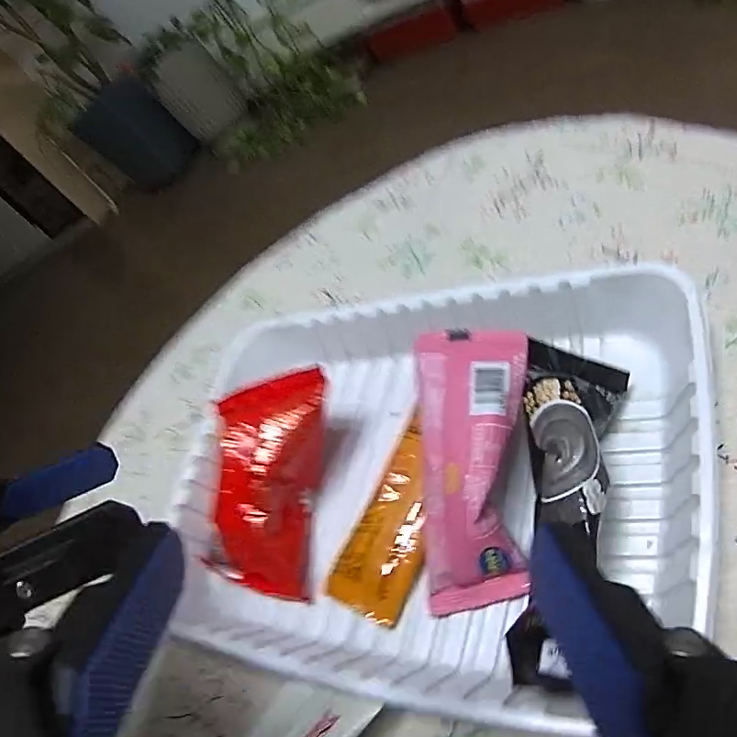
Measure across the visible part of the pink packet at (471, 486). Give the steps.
True size ≈ 11.5 cm
Edge pixels: (471, 333), (472, 608)
Apparent size = sqrt((472 - 471)^2 + (608 - 333)^2) = 275 px
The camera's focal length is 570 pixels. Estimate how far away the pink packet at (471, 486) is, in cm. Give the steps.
Depth = focal length * true size / apparent size = 570 * 11.5 / 275 = 23.8 cm
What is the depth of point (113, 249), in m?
2.344
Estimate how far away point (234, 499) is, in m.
0.269
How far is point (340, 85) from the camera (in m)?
1.756
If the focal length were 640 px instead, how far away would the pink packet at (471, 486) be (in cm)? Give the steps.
Depth = focal length * true size / apparent size = 640 * 11.5 / 275 = 26.8 cm
